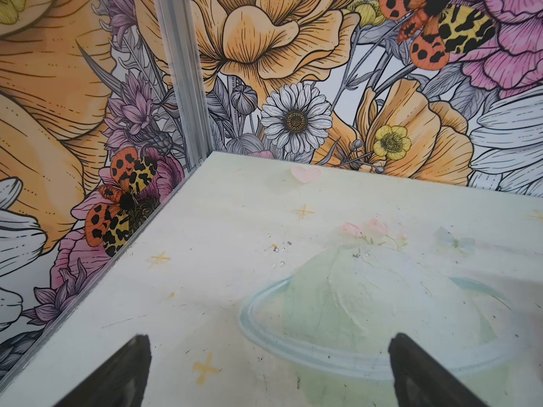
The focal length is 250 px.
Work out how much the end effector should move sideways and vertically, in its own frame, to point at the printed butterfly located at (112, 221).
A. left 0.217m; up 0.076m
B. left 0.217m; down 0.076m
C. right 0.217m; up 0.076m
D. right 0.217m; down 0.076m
B
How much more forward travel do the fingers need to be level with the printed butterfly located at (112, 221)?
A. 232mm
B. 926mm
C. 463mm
A
